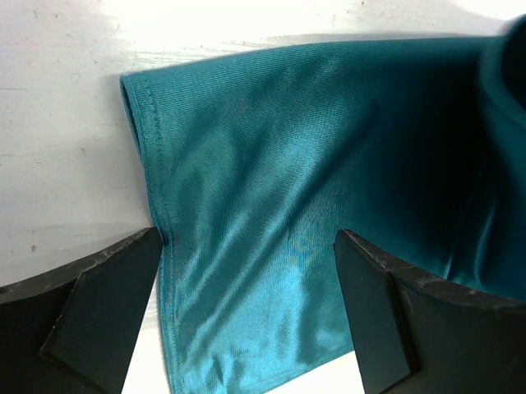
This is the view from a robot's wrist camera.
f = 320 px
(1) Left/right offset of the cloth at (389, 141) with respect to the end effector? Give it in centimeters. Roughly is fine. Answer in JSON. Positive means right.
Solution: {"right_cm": 8}
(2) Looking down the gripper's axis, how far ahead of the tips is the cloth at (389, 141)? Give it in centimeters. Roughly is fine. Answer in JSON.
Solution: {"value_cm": 7}
